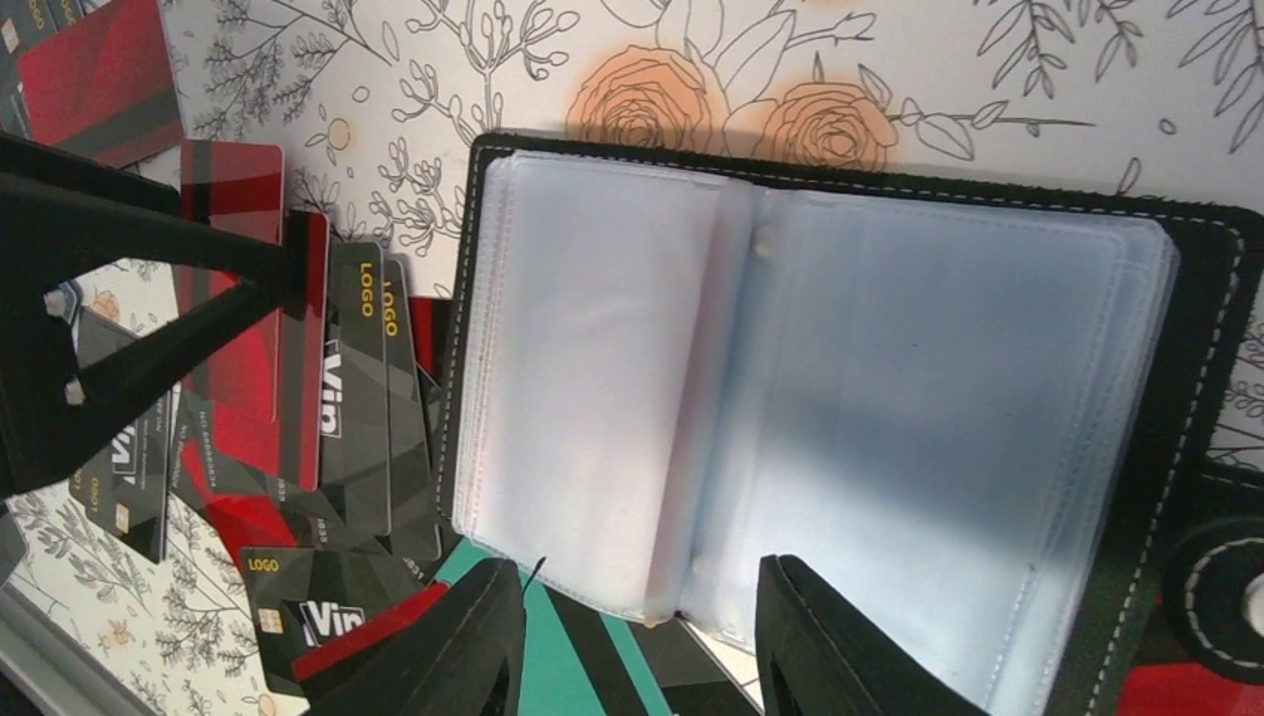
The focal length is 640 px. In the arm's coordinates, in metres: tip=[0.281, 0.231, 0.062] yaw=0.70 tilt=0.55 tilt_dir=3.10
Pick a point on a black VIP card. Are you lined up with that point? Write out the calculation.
Black VIP card: at (354, 391)
Going straight down, the gripper lands at: (735, 510)
Error right in the picture ~ -0.118 m
Error up in the picture ~ 0.020 m
Picture right, in the arm's axes = (cos(yaw), sin(yaw)) = (cos(0.70), sin(0.70)) = (0.765, 0.644)
Picture up, in the arm's axes = (-sin(yaw), cos(yaw)) = (-0.644, 0.765)
Move = error right * picture right + error up * picture up = -0.118 * (0.765, 0.644) + 0.020 * (-0.644, 0.765) = (-0.103, -0.061) m
New position = tip + move = (0.281, 0.231) + (-0.103, -0.061) = (0.178, 0.170) m
Length of the move = sqrt((-0.103)**2 + (-0.061)**2) = 0.120 m
Lined up (within 0.02 m)? 0.120 >= 0.02, so no
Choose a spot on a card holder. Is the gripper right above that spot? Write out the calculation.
Card holder: at (871, 373)
Going straight down, the gripper lands at: (735, 510)
Error right in the picture ~ 0.027 m
Error up in the picture ~ 0.030 m
Picture right, in the arm's axes = (cos(yaw), sin(yaw)) = (cos(0.70), sin(0.70)) = (0.765, 0.644)
Picture up, in the arm's axes = (-sin(yaw), cos(yaw)) = (-0.644, 0.765)
Move = error right * picture right + error up * picture up = 0.027 * (0.765, 0.644) + 0.030 * (-0.644, 0.765) = (0.001, 0.040) m
New position = tip + move = (0.281, 0.231) + (0.001, 0.040) = (0.282, 0.271) m
Length of the move = sqrt(0.001**2 + 0.040**2) = 0.040 m
Lined up (within 0.02 m)? 0.040 >= 0.02, so no
